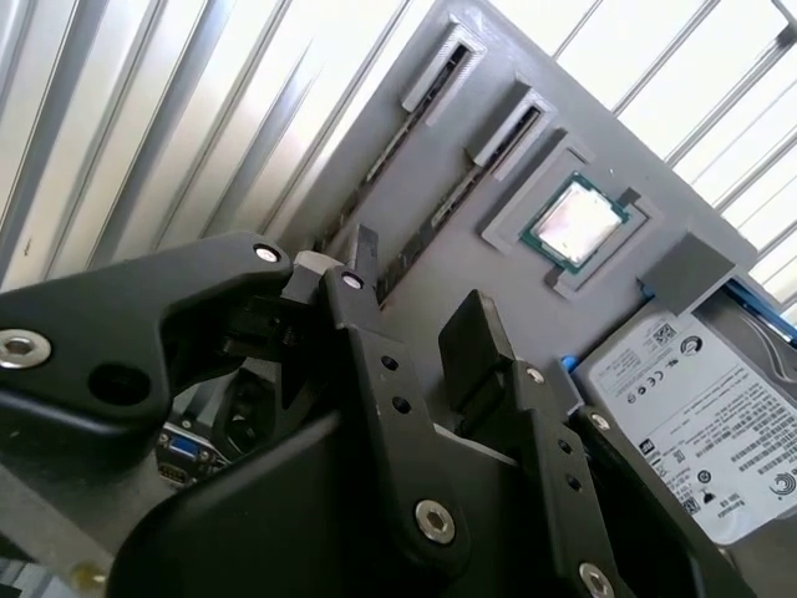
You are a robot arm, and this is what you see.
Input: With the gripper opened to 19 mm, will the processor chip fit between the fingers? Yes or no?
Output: no
